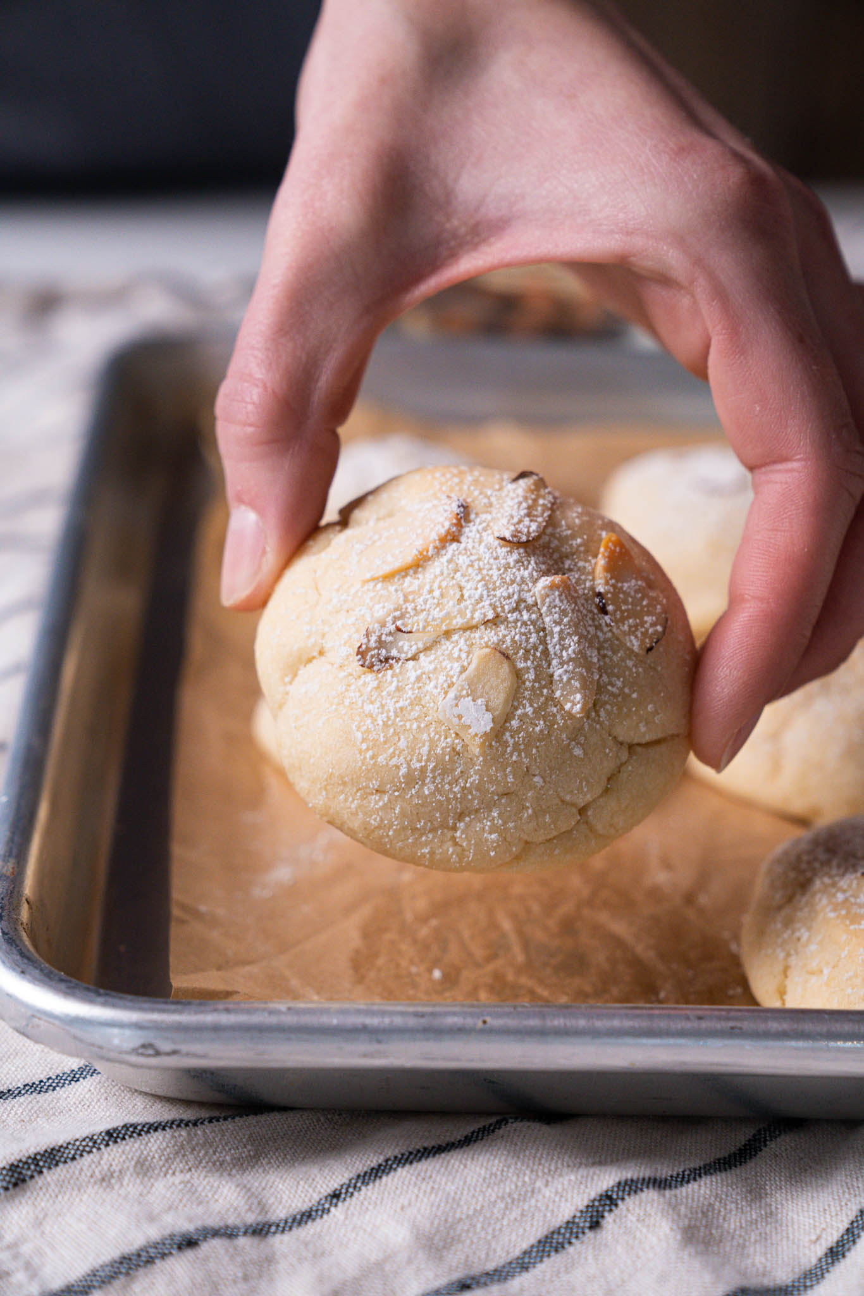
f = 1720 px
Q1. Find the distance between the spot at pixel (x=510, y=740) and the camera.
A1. approx. 244 millimetres

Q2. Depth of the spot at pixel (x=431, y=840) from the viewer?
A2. approx. 247 millimetres

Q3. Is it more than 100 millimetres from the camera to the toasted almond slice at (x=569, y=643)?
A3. yes

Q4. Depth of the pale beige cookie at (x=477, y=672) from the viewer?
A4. approx. 244 millimetres

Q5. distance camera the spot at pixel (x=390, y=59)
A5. approx. 266 millimetres

